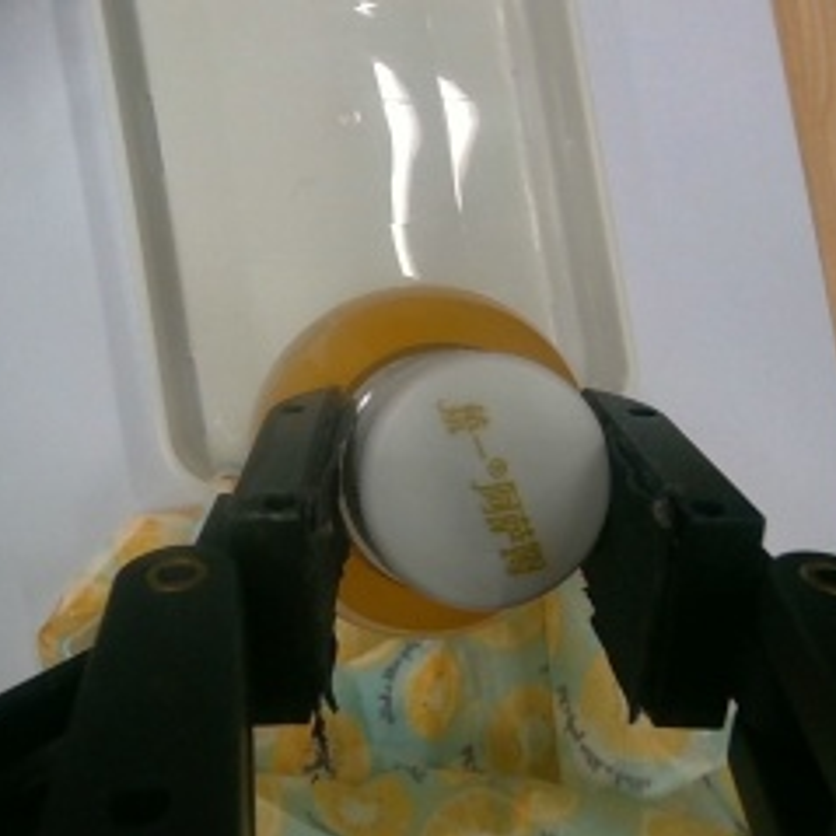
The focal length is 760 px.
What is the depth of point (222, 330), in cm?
33.3
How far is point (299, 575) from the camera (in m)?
0.076
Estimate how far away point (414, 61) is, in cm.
35.6
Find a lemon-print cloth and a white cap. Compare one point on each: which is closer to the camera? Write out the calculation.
Lemon-print cloth: pixel (480, 743), depth ≈ 33.2 cm
White cap: pixel (473, 463), depth ≈ 9.0 cm
Compare the depths: 9.0 < 33.2
Closer to the camera: white cap
